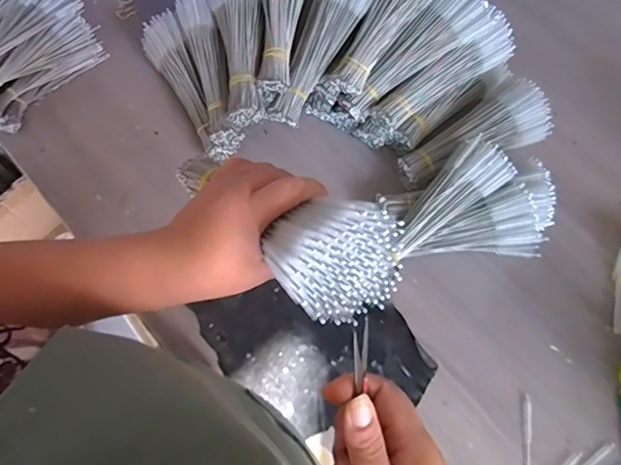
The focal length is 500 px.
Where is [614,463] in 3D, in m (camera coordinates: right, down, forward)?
(0.367, 0.276, 0.658)

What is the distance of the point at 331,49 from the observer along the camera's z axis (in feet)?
2.244

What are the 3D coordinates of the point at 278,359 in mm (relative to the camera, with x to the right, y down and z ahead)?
(-43, 162, 676)

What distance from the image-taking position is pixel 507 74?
30.93 inches

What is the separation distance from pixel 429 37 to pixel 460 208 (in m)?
0.244

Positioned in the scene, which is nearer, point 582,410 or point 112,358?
point 112,358

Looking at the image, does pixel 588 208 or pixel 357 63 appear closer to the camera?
pixel 357 63

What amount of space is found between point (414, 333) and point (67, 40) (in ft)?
2.241

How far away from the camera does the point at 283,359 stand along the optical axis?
26.60 inches

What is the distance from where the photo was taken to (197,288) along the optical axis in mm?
355

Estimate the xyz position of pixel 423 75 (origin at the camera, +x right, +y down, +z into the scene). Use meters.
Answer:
(0.165, -0.230, 0.715)

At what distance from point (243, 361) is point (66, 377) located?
0.428 m

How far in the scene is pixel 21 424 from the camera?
227 mm

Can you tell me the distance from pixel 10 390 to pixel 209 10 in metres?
0.635

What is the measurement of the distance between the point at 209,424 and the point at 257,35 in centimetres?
58.7

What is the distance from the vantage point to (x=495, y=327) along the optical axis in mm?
700

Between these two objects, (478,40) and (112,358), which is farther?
(478,40)

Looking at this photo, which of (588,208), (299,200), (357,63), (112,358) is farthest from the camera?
(588,208)

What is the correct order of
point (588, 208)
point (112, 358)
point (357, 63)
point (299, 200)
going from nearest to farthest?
1. point (112, 358)
2. point (299, 200)
3. point (357, 63)
4. point (588, 208)

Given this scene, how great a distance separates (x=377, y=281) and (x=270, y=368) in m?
0.376

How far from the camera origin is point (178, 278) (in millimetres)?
347

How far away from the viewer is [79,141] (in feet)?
2.519

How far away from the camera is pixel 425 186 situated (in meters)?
0.730
